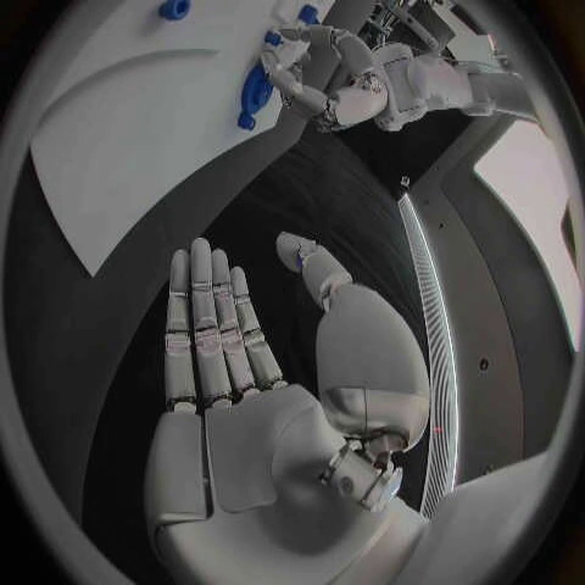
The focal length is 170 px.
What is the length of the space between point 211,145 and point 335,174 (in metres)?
1.755

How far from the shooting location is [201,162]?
161 mm

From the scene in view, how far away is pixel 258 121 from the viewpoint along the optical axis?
0.224 meters

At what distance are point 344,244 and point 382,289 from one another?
42.7 cm

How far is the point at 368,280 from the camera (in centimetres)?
112.8

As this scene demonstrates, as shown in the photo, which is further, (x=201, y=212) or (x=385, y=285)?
(x=385, y=285)

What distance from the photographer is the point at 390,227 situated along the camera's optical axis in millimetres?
1746

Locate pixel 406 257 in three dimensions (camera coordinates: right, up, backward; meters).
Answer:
(1.431, 0.332, -1.665)

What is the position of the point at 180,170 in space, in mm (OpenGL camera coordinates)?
(-116, 105, -134)

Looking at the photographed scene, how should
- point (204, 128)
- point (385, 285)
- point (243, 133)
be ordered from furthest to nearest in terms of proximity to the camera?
point (385, 285) > point (243, 133) > point (204, 128)

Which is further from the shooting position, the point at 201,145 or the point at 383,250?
the point at 383,250

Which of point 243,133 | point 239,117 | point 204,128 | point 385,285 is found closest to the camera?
point 204,128

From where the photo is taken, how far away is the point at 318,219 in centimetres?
111.9

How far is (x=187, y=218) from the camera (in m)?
0.213

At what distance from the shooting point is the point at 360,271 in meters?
1.125

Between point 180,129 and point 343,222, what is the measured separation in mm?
1321

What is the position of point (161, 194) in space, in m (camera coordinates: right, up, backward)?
(-0.130, 0.080, -0.125)

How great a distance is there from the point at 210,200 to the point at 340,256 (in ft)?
3.159

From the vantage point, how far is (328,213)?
1.206m

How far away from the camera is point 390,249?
152.6 centimetres

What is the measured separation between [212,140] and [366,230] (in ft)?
4.984

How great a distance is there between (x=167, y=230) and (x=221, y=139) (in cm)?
12.2
